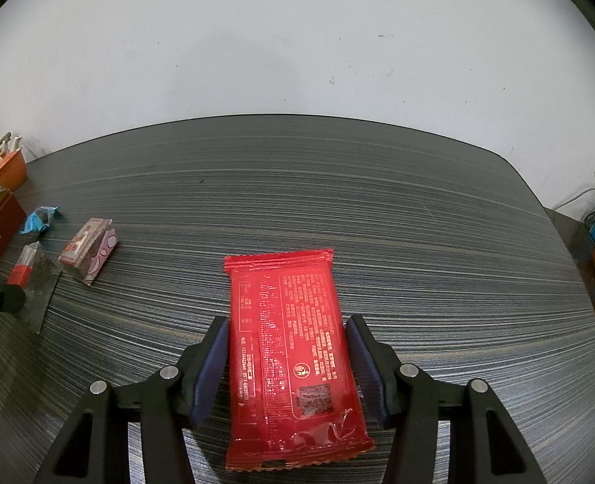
Q1. distance from camera to the spot at (129, 243)?
A1. 0.16 metres

Q2. Which is farther away in this picture, the spot at (475, 243) or the spot at (301, 306)?
A2. the spot at (475, 243)

Q3. how far away is the spot at (305, 221) from the camera in this shot
A3. 0.18 metres

Q4. farther from camera: the spot at (133, 93) than the spot at (146, 297)? Yes or no?
A4. yes

Q5. What's the camera depth reading for the spot at (298, 358)?
A5. 0.10 metres

